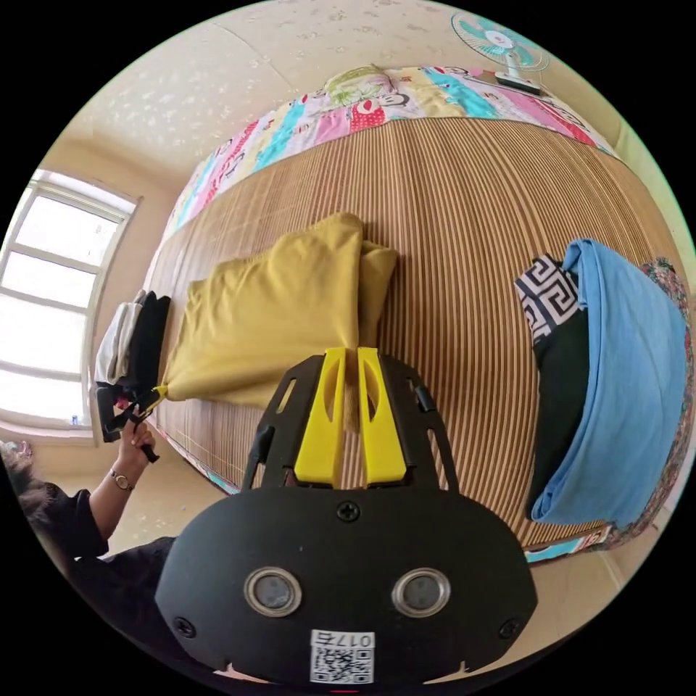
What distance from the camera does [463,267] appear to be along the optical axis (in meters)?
0.210

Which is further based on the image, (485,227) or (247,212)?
(247,212)

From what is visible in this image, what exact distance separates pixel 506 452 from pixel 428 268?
238 millimetres

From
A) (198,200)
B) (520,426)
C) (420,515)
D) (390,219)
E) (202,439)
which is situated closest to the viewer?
(420,515)

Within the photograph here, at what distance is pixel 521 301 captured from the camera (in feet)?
0.571

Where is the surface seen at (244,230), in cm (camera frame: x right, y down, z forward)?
(-24.7, -30.2, 40.6)

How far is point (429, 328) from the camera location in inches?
8.66

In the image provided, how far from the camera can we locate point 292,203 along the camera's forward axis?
357 millimetres

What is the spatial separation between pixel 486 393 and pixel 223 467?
0.465 m

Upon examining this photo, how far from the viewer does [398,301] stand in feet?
0.783

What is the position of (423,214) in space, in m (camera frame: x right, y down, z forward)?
(0.110, -0.197, 0.235)

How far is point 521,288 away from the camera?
170 millimetres

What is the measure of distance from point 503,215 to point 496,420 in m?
0.266

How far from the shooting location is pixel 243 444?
311 mm

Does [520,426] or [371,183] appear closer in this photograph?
[520,426]

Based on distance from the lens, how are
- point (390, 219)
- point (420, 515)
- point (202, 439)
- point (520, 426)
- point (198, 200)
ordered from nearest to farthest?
1. point (420, 515)
2. point (520, 426)
3. point (390, 219)
4. point (202, 439)
5. point (198, 200)

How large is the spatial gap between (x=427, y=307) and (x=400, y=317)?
0.035 m

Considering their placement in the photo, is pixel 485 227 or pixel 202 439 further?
pixel 202 439

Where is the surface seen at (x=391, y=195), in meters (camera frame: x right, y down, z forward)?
(0.073, -0.256, 0.263)

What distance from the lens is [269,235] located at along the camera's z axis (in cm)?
36.4

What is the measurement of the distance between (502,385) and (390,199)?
0.308m

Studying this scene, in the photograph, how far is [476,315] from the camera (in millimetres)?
200

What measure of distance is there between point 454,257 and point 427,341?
0.114 metres
